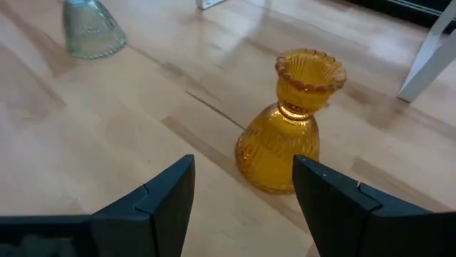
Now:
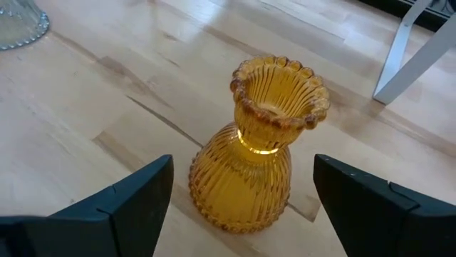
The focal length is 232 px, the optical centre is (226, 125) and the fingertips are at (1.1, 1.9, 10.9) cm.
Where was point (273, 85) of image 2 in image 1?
[305, 68]
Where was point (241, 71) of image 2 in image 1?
[282, 58]
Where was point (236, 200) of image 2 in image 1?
[274, 164]
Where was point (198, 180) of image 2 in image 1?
[243, 151]
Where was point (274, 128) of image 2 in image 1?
[306, 91]
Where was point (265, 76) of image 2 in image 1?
[299, 62]
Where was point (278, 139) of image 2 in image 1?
[308, 104]
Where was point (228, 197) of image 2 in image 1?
[267, 162]
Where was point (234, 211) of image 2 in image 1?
[272, 174]
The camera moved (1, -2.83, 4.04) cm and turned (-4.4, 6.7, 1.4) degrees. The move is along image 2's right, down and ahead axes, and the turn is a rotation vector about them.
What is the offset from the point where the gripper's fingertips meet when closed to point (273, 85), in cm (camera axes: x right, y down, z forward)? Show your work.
Same point in image 1: (305, 68)
Lens distortion: small
Without the rotation = (305, 68) rotated by (4.4, -6.7, -1.4) degrees = (276, 49)
Shift in y = 49 − 85 = -36 px
Pixels from centre = 49 − 125 = -76 px
Depth = (focal length × move down − pixels from centre × move ahead) ÷ shift = (232 × (-2.83) − (-76) × 4.04) ÷ (-36) = (-656.56 − (-307.04)) ÷ (-36) = -349.52 ÷ (-36) = 9.7 cm
Right of the camera = (x − centre x) × depth ÷ focal length = (273 − 226) × 9.7 ÷ 232 = 2.0 cm
Down from the camera = (y − centre y) × depth ÷ focal length = (85 − 125) × 9.7 ÷ 232 = -1.7 cm
From the fingertips = (right, down, depth) − fingertips = (2.0, -1.7, 9.7) − (1.1, 1.9, 10.9) = (0.9, -3.6, -1.2) cm
Between the fingers? no
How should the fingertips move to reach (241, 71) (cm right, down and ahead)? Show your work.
Same point in image 1: (282, 58)
Lens distortion: small
Without the rotation = (282, 58) rotated by (4.4, -6.7, -1.4) degrees = (253, 39)
Shift in y = 39 − 71 = -32 px
Pixels from centre = 39 − 125 = -86 px
Depth = (focal length × move down − pixels from centre × move ahead) ÷ shift = (232 × (-2.83) − (-86) × 4.04) ÷ (-32) = (-656.56 − (-347.44)) ÷ (-32) = -309.12 ÷ (-32) = 9.7 cm
Right of the camera = (x − centre x) × depth ÷ focal length = (241 − 226) × 9.7 ÷ 232 = 0.6 cm
Down from the camera = (y − centre y) × depth ÷ focal length = (71 − 125) × 9.7 ÷ 232 = -2.3 cm
From the fingertips = (right, down, depth) − fingertips = (0.6, -2.3, 9.7) − (1.1, 1.9, 10.9) = (-0.5, -4.2, -1.2) cm
Between the fingers? no
